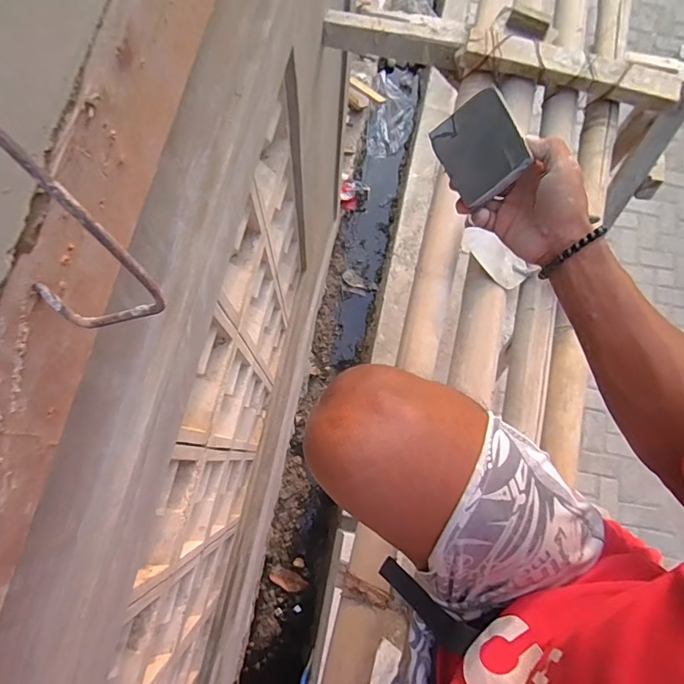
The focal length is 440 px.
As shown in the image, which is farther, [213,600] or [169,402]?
[213,600]

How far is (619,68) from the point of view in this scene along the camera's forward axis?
0.79m

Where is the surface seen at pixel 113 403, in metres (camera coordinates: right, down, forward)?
(-0.203, 0.055, 0.379)

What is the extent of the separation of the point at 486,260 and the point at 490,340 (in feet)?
0.41

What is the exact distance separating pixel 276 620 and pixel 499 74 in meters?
2.23

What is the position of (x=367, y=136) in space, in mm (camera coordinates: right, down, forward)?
(150, -1227, 2711)

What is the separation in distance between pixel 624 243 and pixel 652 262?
0.538ft

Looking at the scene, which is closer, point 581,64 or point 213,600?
point 581,64

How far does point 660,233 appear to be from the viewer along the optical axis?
2250 mm

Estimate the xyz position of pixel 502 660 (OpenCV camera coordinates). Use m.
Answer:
(0.121, 0.241, 0.325)

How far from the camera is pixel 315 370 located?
233.0 centimetres

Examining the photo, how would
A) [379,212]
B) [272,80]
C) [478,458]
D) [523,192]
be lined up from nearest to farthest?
[478,458] < [523,192] < [272,80] < [379,212]

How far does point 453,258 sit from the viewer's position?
2.447 ft

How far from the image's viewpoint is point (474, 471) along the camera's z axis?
0.30 metres

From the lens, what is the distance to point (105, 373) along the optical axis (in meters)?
0.35

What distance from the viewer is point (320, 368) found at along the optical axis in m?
2.35

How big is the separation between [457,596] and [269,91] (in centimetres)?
63.8

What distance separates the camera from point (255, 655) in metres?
1.92

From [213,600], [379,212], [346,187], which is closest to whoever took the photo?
[213,600]

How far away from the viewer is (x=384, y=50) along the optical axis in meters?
0.96

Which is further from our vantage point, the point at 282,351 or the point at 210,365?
the point at 282,351

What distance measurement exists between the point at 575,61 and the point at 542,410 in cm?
60.0

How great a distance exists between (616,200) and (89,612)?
1.35m
